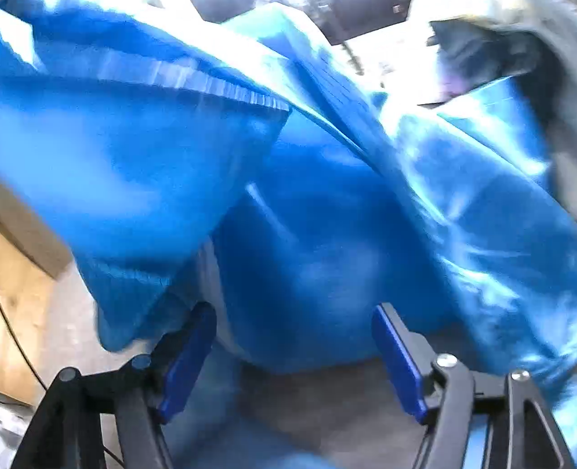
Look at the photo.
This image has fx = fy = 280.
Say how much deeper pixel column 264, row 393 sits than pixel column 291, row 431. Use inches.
It's 0.8 inches deeper.
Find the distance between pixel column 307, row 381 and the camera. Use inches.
Somewhere near 5.7 inches.
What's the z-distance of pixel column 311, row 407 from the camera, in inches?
That's 5.3 inches.
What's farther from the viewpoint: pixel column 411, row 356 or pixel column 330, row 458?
Pixel column 330, row 458, it's more distant.
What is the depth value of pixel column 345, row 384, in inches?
Close to 5.3 inches.
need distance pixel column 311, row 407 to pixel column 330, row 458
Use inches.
Roughly 1.3 inches in a straight line.
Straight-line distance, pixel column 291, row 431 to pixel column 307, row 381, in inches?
About 1.3 inches apart.
